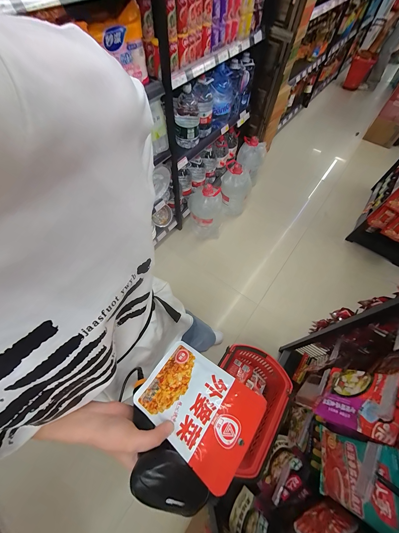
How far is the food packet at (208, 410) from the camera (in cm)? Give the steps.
Edge pixels: (139, 386), (244, 457)
Physical size: about 18.2 cm
Apparent size = sqrt((244 - 139)^2 + (457 - 386)^2) = 127 px
Focal length: about 210 px
Distance = focal length * physical size / apparent size = 210 * 18.2 / 127 = 30.1 cm
